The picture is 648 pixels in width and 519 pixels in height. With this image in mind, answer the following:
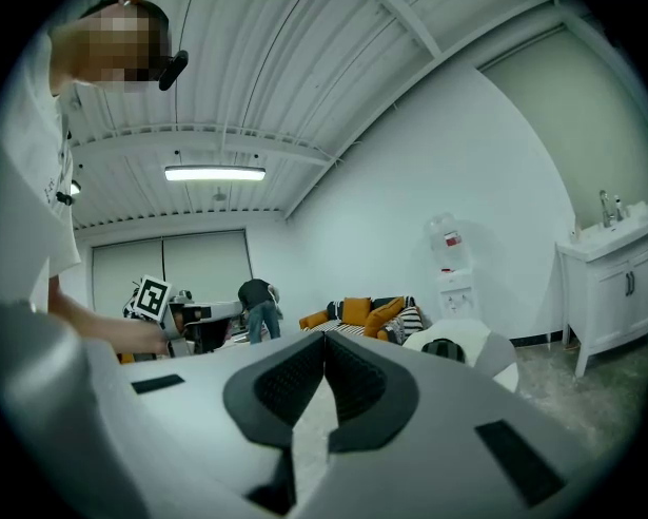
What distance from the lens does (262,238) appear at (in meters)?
3.39

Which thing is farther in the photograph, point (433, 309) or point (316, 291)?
point (316, 291)

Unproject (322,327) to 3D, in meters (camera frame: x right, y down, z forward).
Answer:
(-0.018, 1.057, 2.361)

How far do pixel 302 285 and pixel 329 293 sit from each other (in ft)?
2.97

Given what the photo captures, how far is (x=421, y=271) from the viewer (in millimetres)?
1507

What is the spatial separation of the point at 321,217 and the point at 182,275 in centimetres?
290.7

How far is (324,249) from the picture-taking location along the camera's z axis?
9.335ft

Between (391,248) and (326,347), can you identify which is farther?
(391,248)

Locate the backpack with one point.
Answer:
(445, 348)

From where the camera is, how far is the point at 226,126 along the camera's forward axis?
1.10 m

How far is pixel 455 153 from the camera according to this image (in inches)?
39.73

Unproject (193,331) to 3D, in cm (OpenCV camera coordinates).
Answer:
(-24.1, 13.6, 23.2)

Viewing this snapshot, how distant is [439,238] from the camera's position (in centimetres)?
109.0

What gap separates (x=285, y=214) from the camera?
3692mm

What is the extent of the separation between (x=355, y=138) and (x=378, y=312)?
2113 mm

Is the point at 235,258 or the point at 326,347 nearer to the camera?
the point at 326,347

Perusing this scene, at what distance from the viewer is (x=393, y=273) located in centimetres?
179.3

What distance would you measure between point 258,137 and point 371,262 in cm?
216.0
